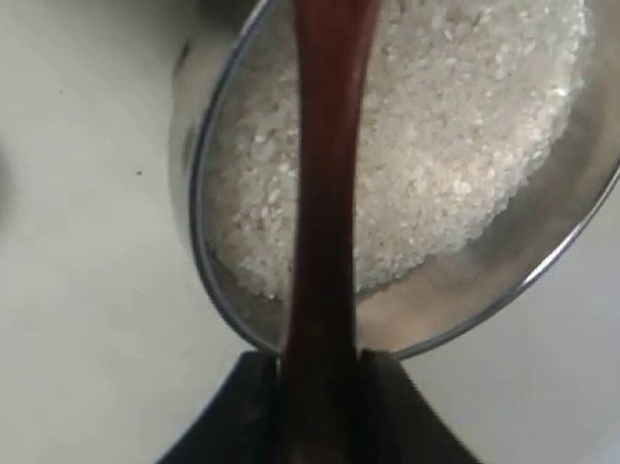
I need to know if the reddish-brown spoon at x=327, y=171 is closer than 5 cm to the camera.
no
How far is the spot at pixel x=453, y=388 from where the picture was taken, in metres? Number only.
0.361
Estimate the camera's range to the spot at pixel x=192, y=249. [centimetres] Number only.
14.0
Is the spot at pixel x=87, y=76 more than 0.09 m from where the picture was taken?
yes
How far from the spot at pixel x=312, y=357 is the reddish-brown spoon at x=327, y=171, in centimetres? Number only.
3.0
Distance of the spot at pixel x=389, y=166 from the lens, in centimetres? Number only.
19.6
